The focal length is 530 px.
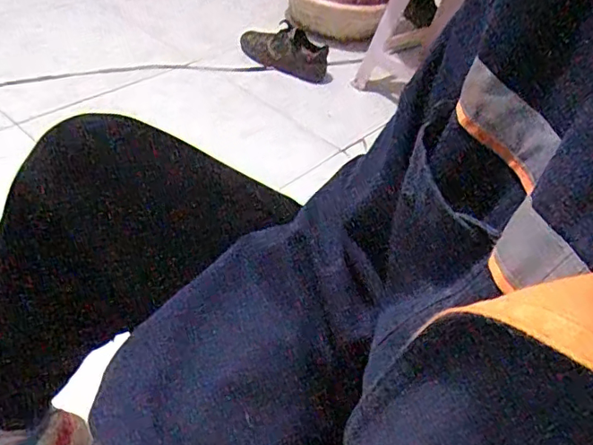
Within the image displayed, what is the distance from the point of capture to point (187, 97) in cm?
134.3

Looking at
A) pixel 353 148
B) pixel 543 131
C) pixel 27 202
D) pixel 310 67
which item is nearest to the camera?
pixel 543 131

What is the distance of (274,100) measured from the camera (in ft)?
4.50

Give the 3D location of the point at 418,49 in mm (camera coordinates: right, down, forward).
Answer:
(337, -475, 1467)

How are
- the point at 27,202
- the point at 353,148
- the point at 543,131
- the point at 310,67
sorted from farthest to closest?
the point at 310,67, the point at 353,148, the point at 27,202, the point at 543,131

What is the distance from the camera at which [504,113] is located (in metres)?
0.23

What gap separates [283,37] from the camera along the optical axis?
1414 millimetres

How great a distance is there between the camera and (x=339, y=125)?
136.1cm

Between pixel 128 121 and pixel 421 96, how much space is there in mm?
221

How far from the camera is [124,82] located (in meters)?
1.33

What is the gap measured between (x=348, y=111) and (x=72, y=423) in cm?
100.0

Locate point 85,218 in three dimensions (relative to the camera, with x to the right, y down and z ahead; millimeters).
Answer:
(-181, -3, 458)

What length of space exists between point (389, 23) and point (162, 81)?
60.1cm

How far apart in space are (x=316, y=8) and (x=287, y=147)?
45.6 centimetres

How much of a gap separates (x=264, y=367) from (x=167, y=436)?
7.1 cm

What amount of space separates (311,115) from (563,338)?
4.181 feet

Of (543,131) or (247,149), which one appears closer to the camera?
(543,131)

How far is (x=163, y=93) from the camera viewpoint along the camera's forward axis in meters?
1.32

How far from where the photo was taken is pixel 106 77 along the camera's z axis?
1314 millimetres

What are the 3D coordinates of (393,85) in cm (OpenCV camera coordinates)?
(26.9, -37.8, 147.4)

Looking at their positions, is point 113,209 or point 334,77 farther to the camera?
point 334,77

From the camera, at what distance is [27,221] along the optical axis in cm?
44.8

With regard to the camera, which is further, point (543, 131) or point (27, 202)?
point (27, 202)
